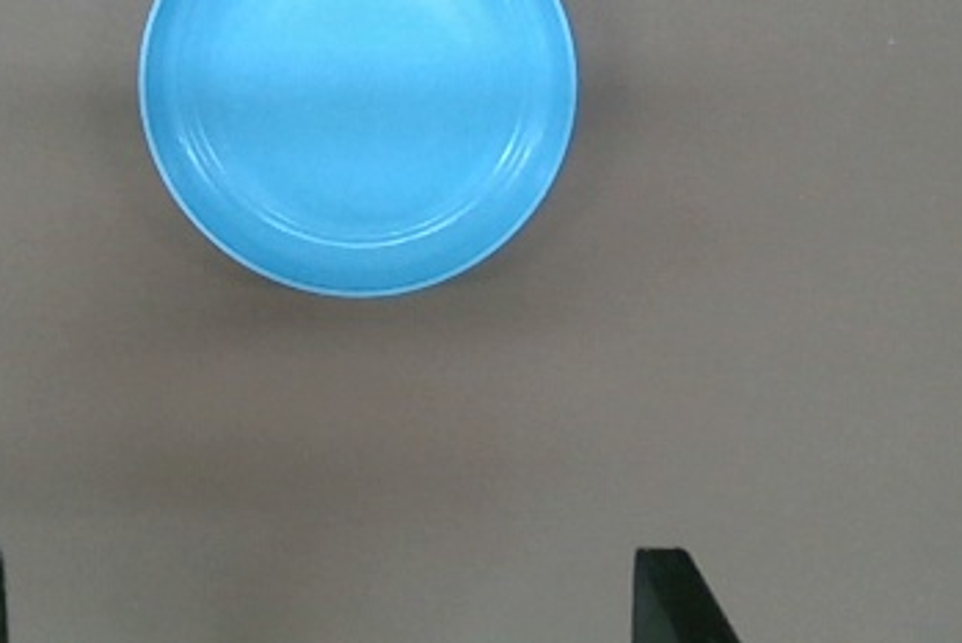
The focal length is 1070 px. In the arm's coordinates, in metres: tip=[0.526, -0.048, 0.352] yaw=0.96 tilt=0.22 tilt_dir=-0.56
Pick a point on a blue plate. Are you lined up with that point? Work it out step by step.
Blue plate: at (359, 56)
Spot straight below the gripper: (356, 75)
Gap right in the image ≈ 0.001 m
Gap up in the image ≈ 0.009 m
Image right, in the arm's axes = (cos(yaw), sin(yaw)) = (cos(0.96), sin(0.96)) = (0.574, 0.819)
Image up, in the arm's axes = (-sin(yaw), cos(yaw)) = (-0.819, 0.574)
Move = gap right · image right + gap up · image up = 0.001 · (0.574, 0.819) + 0.009 · (-0.819, 0.574) = (-0.007, 0.006) m
New position = tip + move = (0.526, -0.048) + (-0.007, 0.006) = (0.519, -0.042) m
Distance to move = √((-0.007)² + 0.006²) = 0.009 m
Lined up (within 0.02 m)? 0.009 < 0.02, so yes
